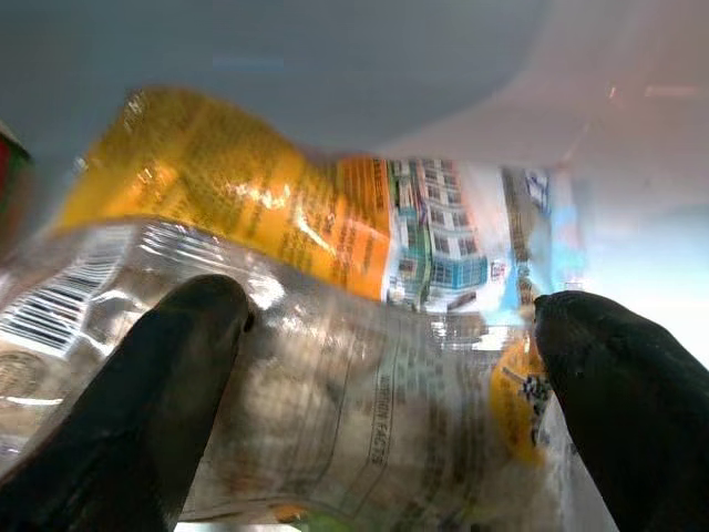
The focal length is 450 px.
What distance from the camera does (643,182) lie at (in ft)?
0.577

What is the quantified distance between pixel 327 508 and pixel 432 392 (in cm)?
3.3

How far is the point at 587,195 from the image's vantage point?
170 mm

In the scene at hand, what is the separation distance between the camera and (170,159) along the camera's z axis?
4.72 inches

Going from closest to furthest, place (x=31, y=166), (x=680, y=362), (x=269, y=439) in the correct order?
(x=680, y=362), (x=269, y=439), (x=31, y=166)

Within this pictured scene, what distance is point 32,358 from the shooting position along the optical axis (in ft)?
0.291

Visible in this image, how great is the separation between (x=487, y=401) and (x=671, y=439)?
0.044m

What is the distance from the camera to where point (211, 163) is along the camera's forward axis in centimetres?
12.1

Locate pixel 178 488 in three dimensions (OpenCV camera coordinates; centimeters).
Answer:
(-2.8, 3.6, 7.0)

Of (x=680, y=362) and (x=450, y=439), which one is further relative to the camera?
(x=450, y=439)

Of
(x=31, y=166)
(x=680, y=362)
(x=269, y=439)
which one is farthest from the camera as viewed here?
(x=31, y=166)

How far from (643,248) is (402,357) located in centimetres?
10.6

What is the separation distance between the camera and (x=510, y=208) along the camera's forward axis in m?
0.135

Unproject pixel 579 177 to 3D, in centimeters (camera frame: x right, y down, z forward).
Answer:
(8.9, -3.3, 17.6)

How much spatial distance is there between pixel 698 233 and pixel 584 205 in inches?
1.58

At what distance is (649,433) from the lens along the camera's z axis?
6.4 cm

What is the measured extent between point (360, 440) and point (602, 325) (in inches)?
2.06

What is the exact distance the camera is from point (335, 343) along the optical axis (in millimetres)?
105

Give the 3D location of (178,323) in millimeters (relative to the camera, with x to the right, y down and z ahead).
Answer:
(-29, 10, 72)

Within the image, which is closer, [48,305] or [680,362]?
[680,362]

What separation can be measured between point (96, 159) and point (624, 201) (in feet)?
0.595

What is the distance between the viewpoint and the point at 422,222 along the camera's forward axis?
126 mm

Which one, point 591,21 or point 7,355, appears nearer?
point 7,355
